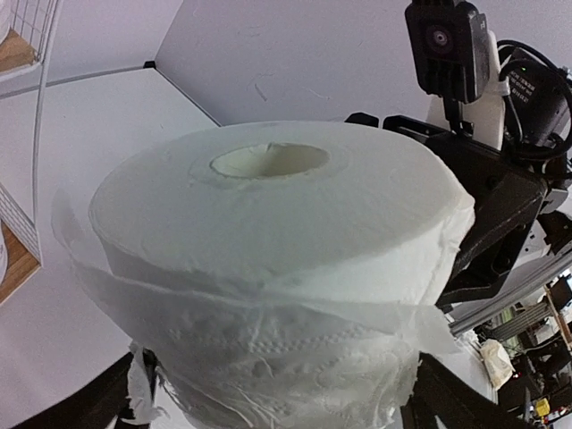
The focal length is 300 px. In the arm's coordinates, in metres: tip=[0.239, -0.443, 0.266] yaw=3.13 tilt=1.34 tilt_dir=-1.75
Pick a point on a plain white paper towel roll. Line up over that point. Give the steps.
Plain white paper towel roll: pixel (297, 297)
Going straight down, the gripper lands at: (132, 418)
Offset right in the image ≈ -0.024 m (as if seen from straight overhead; perspective puts the point's pixel right of the landing spot)
Offset up in the image ≈ -0.001 m
Image right, in the arm's axes = (cos(yaw), sin(yaw)) = (cos(3.13), sin(3.13)) = (-1.000, 0.012)
Image up, in the arm's axes = (-sin(yaw), cos(yaw)) = (-0.012, -1.000)
Move = offset right · image right + offset up · image up = -0.024 · (-1.000, 0.012) + (-0.001) · (-0.012, -1.000) = (0.024, 0.001) m
Target = tip + move = (0.239, -0.443) + (0.024, 0.001) = (0.263, -0.442) m
Length of the move = √(0.024² + 0.001²) = 0.024 m
Lined up before the move (within 0.02 m)? 0.024 ≥ 0.02, so no
